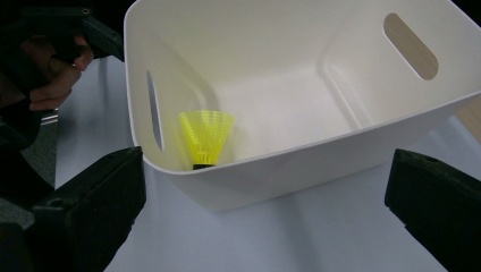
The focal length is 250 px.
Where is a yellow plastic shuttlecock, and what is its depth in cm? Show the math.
Pixel: (205, 124)
Edge pixels: (205, 109), (216, 160)
Size in the image = sqrt((216 - 205)**2 + (160 - 109)**2) = 52 px
Actual size ~ 5.7 cm
Depth = focal length * actual size / size in the image = 250 * 5.7 / 52 = 27.4 cm
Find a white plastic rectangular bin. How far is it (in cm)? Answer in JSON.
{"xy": [338, 76], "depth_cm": 33.8}
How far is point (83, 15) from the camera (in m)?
0.20
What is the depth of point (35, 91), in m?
0.24
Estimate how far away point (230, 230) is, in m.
0.26
